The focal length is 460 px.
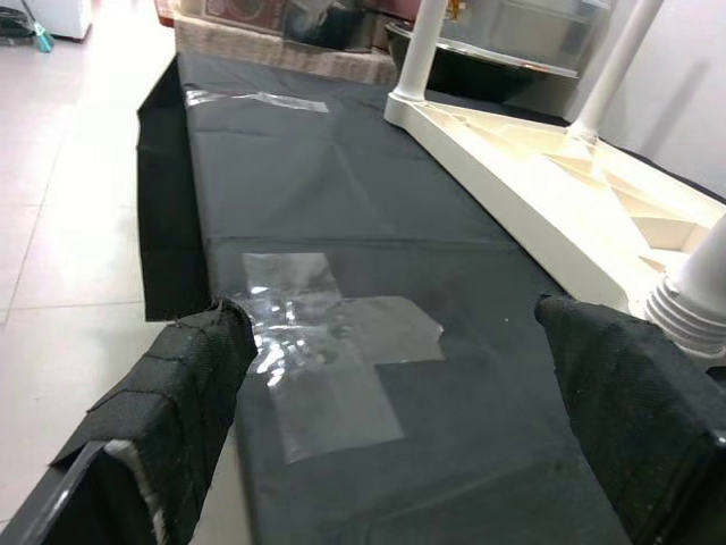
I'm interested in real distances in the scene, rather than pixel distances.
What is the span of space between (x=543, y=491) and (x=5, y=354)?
1.159 metres

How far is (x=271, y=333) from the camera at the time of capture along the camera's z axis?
0.753ft

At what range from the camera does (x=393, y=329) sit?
256mm

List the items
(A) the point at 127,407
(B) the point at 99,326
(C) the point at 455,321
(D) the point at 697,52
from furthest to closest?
(B) the point at 99,326 → (D) the point at 697,52 → (C) the point at 455,321 → (A) the point at 127,407

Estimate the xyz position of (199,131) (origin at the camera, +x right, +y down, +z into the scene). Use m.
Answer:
(-0.159, -0.132, 0.433)

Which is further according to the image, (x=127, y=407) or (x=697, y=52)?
(x=697, y=52)

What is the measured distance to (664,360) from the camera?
0.071 m

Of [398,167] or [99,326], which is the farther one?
[99,326]

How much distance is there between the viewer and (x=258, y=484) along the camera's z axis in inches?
6.44

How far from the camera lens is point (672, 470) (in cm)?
6.4

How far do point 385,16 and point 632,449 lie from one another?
1291 mm

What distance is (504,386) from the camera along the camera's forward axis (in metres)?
0.241

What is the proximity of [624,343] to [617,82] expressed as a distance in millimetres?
790

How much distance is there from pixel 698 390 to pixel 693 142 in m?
0.910

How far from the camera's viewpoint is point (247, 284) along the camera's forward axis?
257 mm

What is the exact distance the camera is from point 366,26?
115.5 centimetres

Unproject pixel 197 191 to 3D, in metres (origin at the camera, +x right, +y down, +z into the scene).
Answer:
(-0.129, -0.061, 0.349)

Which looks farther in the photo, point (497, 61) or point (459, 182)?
point (497, 61)

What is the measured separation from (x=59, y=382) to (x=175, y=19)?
79.5 cm

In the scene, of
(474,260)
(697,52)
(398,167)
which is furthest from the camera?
(697,52)

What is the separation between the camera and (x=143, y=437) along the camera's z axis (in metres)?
0.061

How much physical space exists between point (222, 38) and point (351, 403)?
1037 mm

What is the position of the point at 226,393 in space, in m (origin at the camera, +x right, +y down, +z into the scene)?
(-0.027, 0.024, 0.089)
